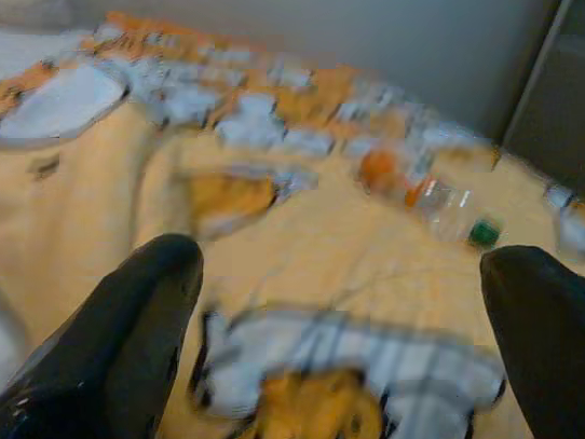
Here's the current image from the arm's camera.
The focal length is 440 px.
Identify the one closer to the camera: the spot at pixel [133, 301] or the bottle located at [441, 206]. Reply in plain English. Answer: Pretty sure it's the spot at pixel [133, 301].
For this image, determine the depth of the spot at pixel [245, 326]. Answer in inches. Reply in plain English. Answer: The camera is 11.9 in from the spot at pixel [245, 326].
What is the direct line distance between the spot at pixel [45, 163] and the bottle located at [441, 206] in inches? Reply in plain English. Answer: Looks like 16.0 in.
